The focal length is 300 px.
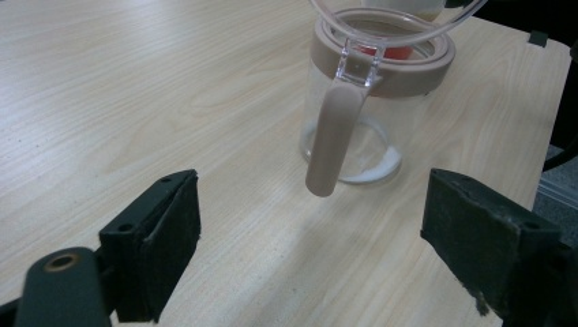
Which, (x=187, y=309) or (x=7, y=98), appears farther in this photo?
(x=7, y=98)

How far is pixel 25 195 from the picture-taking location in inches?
7.29

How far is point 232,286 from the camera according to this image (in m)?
0.16

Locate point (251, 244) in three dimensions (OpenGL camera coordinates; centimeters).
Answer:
(-2.3, -4.8, -17.7)

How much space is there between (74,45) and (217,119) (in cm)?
19.9

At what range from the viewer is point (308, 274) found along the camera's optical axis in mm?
167

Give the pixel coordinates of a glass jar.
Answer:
[355, 130]

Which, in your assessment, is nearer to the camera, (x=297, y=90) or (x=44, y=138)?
(x=44, y=138)

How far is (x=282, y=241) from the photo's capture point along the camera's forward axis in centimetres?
17.9

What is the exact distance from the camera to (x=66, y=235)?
17.1 centimetres

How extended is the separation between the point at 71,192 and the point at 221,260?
11.1cm

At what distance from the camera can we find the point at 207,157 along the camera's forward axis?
220 millimetres

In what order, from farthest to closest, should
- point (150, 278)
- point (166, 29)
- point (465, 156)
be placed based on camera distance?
1. point (166, 29)
2. point (465, 156)
3. point (150, 278)

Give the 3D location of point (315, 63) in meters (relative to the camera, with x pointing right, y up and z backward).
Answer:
(0.015, 0.057, -0.167)

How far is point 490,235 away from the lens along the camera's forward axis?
70 millimetres

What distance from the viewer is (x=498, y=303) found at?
0.225ft

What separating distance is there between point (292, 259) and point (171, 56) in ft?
0.83

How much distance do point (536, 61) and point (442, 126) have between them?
0.21 meters
